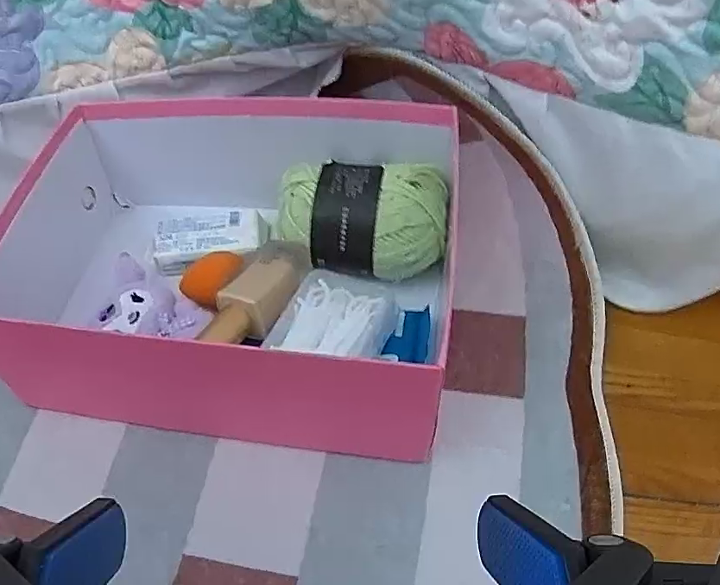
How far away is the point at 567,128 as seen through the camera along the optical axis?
0.389 meters

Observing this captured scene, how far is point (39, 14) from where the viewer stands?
1.398ft

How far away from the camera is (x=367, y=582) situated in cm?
32.5

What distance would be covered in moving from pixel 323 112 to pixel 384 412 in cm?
21.2

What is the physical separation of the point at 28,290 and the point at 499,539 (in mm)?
385

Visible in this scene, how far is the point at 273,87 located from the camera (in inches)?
19.35

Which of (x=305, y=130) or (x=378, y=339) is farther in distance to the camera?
(x=305, y=130)

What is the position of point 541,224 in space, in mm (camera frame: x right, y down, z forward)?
(126, -48, 435)

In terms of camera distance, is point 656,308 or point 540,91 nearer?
point 540,91

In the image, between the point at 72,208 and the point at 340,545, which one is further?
the point at 72,208

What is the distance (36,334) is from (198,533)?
0.479ft

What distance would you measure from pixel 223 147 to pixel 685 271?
344 mm

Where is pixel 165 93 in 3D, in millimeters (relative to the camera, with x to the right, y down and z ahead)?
(-153, -164, 487)

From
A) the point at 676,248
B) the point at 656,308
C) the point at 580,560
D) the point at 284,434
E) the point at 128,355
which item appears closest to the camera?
the point at 580,560

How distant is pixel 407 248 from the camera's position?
1.358 feet

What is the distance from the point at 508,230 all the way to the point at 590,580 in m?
0.392

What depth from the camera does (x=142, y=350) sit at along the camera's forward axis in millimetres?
309

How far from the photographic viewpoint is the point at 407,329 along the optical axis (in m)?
0.403

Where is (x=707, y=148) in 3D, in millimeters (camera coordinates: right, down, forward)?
(212, -91, 345)

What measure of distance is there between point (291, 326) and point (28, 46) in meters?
0.314

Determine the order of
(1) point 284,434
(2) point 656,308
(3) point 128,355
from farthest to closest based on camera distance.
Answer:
1. (2) point 656,308
2. (1) point 284,434
3. (3) point 128,355

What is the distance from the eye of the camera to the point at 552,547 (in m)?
0.097

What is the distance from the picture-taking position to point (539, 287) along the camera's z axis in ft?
1.461
